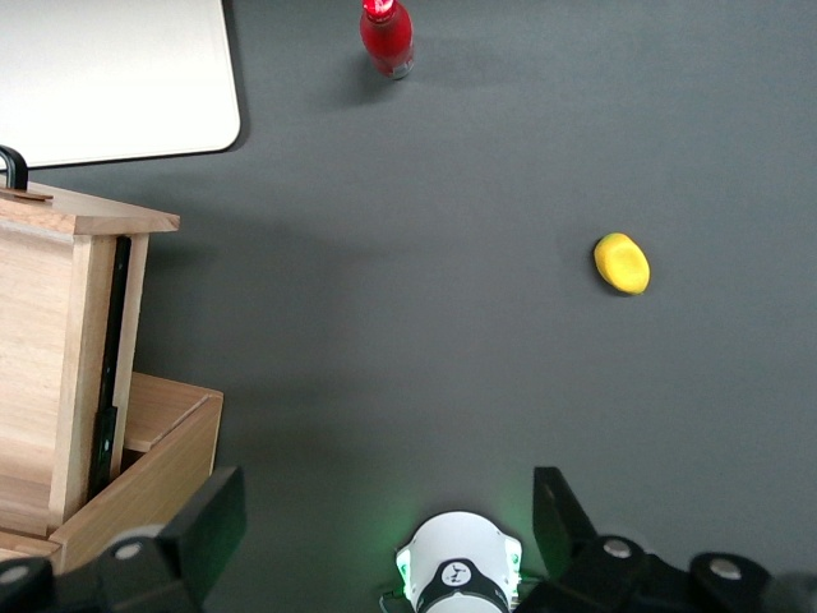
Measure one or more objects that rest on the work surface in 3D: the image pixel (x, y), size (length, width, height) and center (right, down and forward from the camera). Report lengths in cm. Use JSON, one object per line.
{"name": "yellow oval object", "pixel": [619, 261], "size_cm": [7.8, 5.1, 5.3], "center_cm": [26.8, -5.4, 62.3]}

